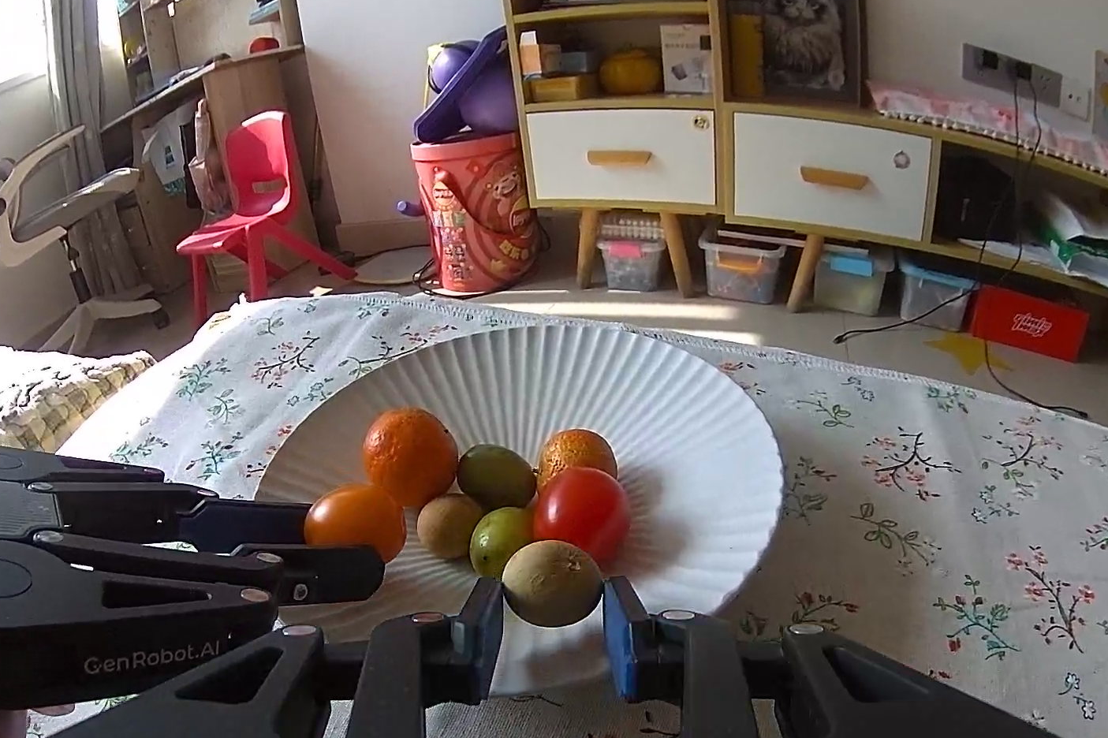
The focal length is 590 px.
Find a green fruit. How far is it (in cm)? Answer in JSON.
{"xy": [501, 478], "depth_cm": 23.2}
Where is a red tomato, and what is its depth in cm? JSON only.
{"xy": [584, 508], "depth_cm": 19.1}
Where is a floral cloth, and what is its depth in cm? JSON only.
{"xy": [1005, 546], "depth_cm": 20.6}
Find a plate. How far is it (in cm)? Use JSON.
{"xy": [698, 454], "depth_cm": 23.1}
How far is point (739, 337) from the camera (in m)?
1.002
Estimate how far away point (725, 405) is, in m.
0.237
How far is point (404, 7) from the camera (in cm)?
110.6
